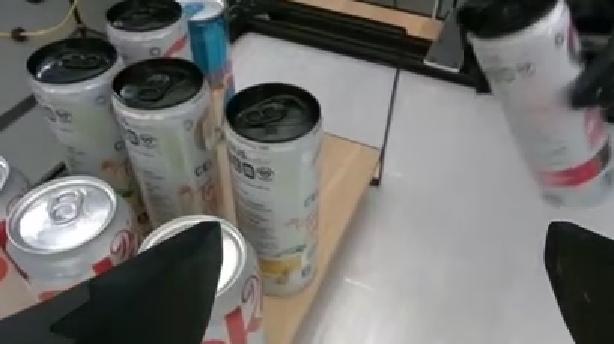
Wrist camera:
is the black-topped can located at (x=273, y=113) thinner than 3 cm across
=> Nope
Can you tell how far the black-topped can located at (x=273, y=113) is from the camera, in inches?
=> 10.9 in
